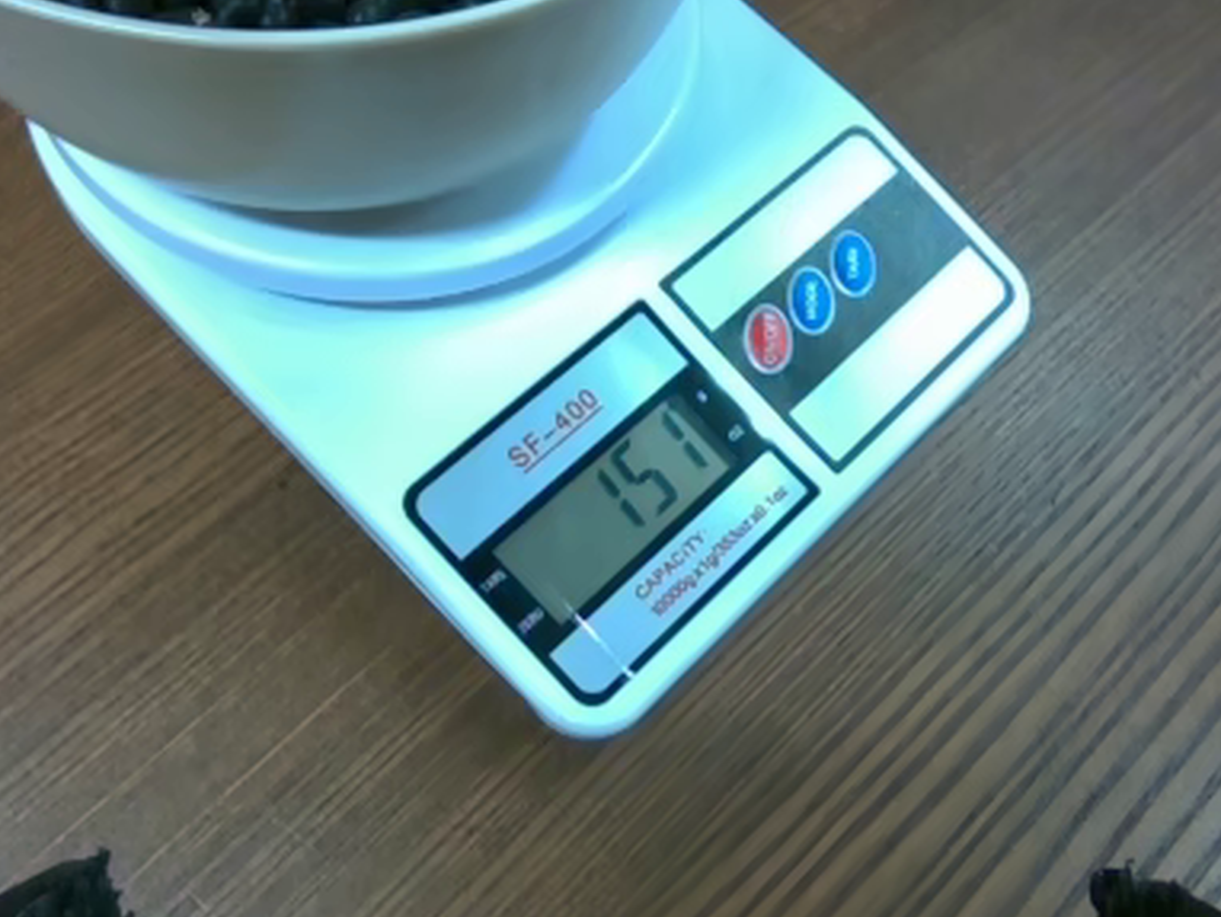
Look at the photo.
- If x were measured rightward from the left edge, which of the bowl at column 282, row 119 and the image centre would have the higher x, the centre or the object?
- the centre
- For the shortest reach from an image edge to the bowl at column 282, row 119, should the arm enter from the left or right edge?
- left
